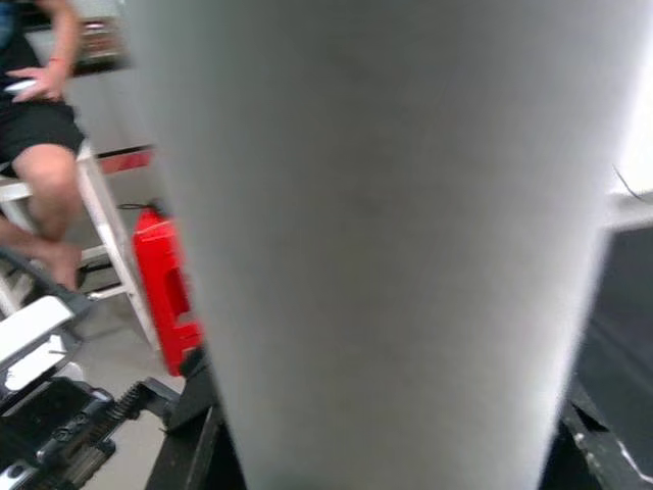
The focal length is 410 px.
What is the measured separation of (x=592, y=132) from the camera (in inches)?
1.49

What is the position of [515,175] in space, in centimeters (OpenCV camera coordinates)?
(1.8, -0.6, 3.8)

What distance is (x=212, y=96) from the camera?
3.7 centimetres

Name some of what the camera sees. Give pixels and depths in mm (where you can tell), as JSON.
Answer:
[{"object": "leg", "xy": [377, 235], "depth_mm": 41}, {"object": "seated person", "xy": [42, 124]}]

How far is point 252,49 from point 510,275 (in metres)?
0.03

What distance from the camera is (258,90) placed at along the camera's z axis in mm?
36

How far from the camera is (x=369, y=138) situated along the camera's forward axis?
0.120 feet

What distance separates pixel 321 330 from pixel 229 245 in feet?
0.05

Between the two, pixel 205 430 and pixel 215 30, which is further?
pixel 205 430

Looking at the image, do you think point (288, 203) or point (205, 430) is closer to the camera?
point (288, 203)

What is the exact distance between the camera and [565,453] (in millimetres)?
61

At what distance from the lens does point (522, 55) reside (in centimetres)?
3.4

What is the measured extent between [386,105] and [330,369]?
0.03 metres

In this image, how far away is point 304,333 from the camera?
47mm

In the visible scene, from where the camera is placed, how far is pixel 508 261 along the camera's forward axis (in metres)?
0.04

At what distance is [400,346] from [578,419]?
0.04 metres

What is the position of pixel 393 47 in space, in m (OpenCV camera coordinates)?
(0.006, -0.016, 0.033)

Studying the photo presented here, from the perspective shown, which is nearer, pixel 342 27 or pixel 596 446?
pixel 342 27
